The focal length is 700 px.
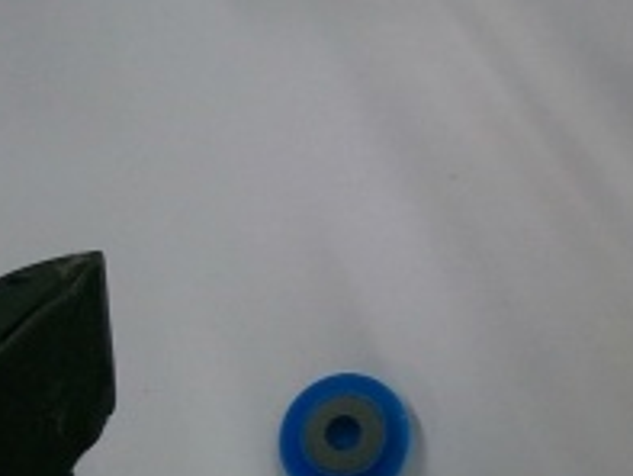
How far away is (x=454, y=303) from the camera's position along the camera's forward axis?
0.175 metres

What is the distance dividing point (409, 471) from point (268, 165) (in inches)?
3.89

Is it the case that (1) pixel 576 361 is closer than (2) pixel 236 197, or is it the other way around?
(1) pixel 576 361

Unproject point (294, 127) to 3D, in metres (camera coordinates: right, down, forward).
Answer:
(-0.006, -0.034, 0.218)

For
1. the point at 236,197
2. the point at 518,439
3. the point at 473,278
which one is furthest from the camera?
the point at 236,197

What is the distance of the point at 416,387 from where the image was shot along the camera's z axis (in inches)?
6.51

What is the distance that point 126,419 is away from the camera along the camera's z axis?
0.570 ft

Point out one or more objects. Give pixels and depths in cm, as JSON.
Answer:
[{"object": "small blue disc", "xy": [345, 435], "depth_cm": 15.9}]

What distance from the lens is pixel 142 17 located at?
0.261 meters

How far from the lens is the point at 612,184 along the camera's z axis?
0.612ft

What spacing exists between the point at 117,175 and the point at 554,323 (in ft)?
0.444

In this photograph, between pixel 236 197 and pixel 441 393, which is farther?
pixel 236 197

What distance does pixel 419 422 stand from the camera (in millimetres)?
160

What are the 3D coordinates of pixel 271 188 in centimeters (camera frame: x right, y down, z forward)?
(-1.3, -1.5, 20.6)

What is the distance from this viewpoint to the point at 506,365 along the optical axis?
6.46 inches

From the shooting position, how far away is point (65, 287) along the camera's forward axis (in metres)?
0.084

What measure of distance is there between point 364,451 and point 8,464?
0.093 m

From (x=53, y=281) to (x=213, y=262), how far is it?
0.361ft
